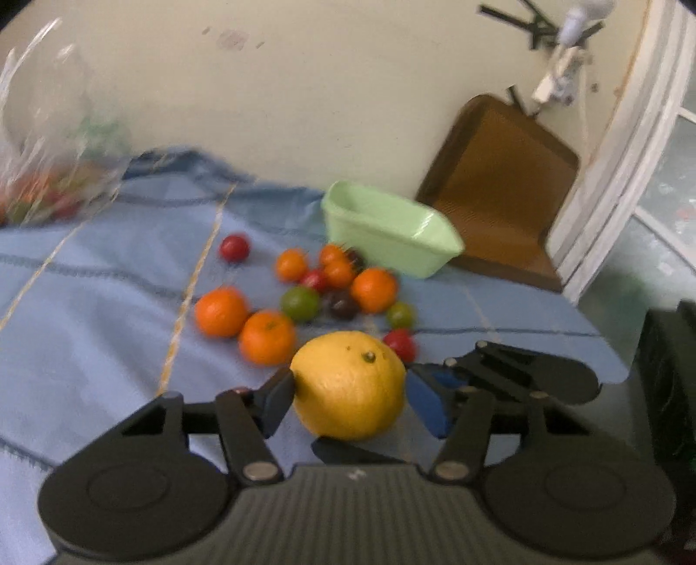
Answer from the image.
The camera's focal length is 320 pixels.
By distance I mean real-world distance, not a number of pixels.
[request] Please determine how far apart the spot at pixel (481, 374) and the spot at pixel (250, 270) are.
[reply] Roughly 0.219 meters in a straight line.
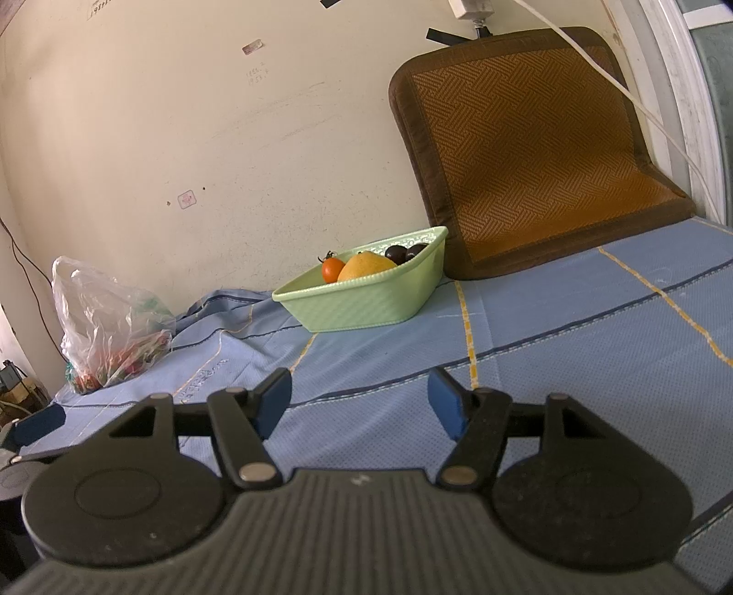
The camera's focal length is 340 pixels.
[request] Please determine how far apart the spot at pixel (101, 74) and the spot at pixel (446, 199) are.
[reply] Roughly 0.658 meters in a straight line.
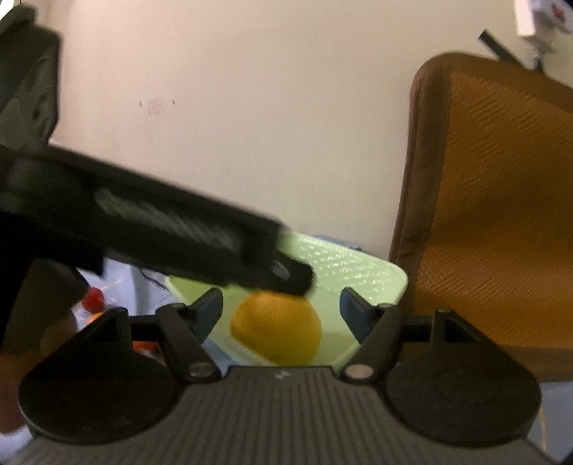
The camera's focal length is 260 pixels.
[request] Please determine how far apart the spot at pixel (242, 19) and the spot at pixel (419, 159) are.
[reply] Roughly 0.261 meters in a straight line.
